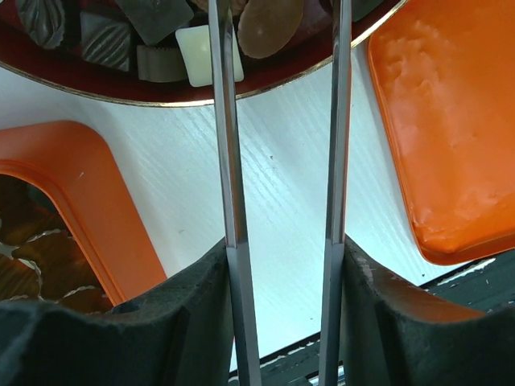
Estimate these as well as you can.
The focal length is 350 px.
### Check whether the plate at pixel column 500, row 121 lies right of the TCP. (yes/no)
Yes

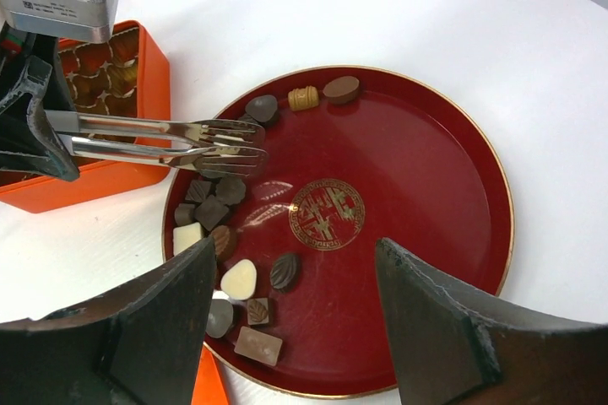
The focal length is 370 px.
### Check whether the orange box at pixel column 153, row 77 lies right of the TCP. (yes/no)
No

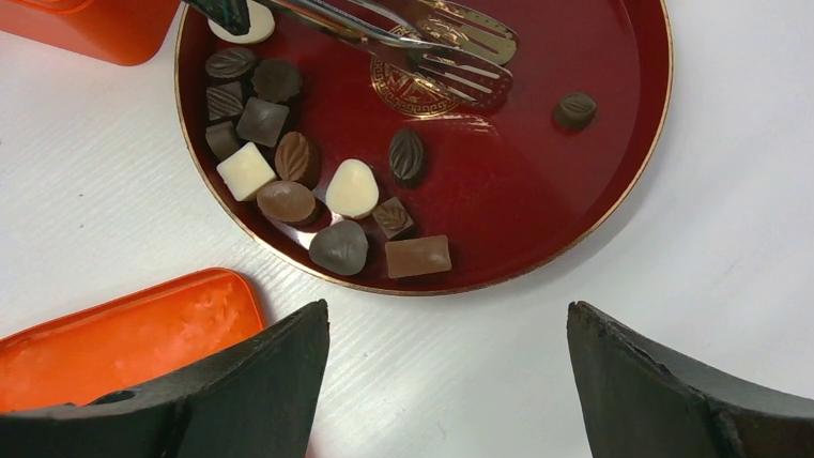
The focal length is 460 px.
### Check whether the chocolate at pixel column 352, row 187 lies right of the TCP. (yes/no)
No

